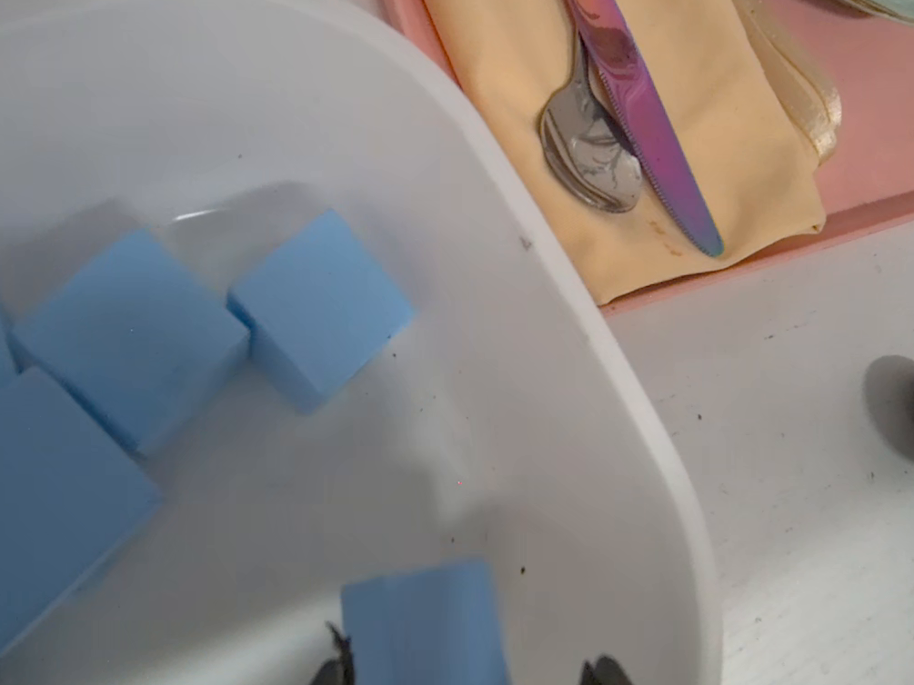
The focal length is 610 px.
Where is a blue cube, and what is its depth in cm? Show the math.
Location: (320, 303)
Opposite edges: (270, 255), (361, 367)
Apparent size = sqrt((361 - 270)^2 + (367 - 255)^2) = 144 px
True size ≈ 3.0 cm
Distance from the camera = focal length * true size / apparent size = 610 * 3.0 / 144 = 12.7 cm
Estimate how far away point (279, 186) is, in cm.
15.7
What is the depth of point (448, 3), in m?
0.185
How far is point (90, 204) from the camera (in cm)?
12.7
